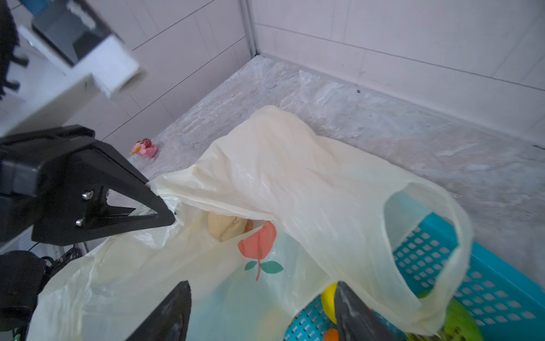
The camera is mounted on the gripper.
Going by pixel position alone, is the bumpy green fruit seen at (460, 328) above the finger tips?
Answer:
no
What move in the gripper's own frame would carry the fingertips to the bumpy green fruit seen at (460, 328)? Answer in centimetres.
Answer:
20.4cm right, 12.5cm down, 4.7cm forward
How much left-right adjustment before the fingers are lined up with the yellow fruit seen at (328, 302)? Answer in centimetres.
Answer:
8.6cm right
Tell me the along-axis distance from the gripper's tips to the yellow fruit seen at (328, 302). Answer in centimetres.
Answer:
9.1cm
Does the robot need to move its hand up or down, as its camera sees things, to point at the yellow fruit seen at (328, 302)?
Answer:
down
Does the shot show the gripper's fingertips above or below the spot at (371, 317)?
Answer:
above
